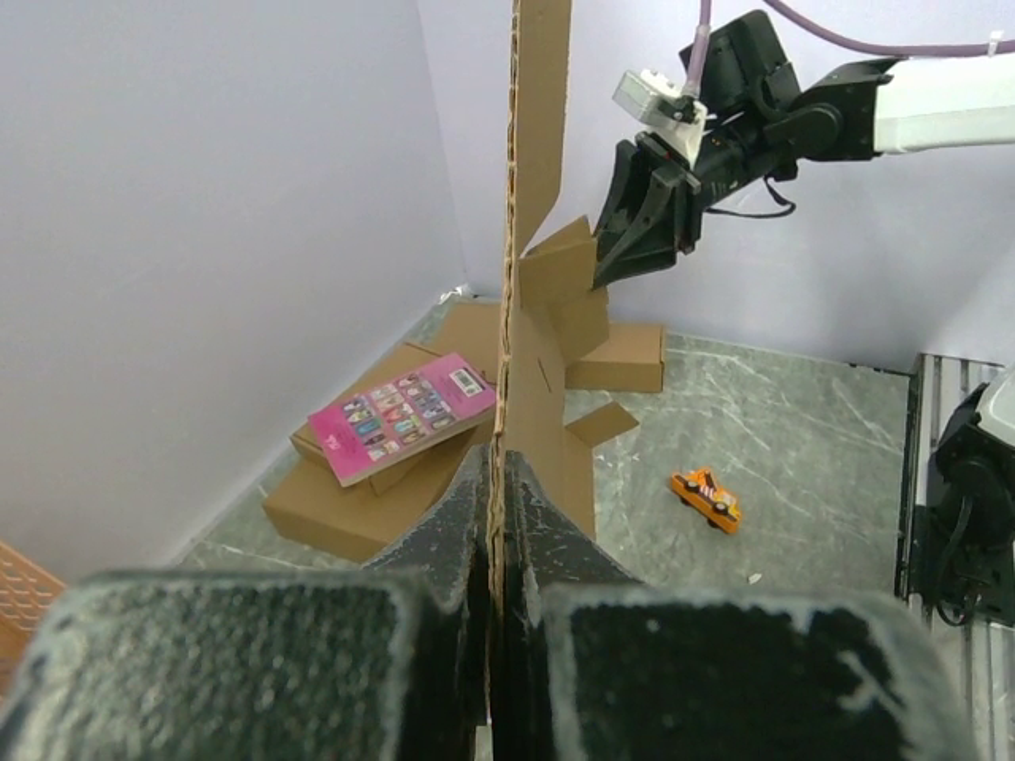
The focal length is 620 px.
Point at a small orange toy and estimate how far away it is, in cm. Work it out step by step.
Position in the image: (700, 490)
Edges: (686, 474), (738, 526)
Size in pixels = √((738 − 686)² + (526 − 474)²) = 74 px
Real size ≈ 7.7 cm
Distance = focal length × real size ÷ size in pixels = 620 × 7.7 ÷ 74 = 64.5 cm
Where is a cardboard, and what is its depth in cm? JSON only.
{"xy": [628, 363], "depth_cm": 80.6}
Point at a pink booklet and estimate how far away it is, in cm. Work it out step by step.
Position in the image: (368, 432)
Edges: (323, 453), (481, 378)
Size in pixels = √((481 − 323)² + (453 − 378)²) = 175 px
Real size ≈ 19.7 cm
Distance = focal length × real size ÷ size in pixels = 620 × 19.7 ÷ 175 = 69.8 cm
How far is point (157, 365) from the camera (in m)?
0.66
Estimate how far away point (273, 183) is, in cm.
72.5
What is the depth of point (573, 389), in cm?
85.4
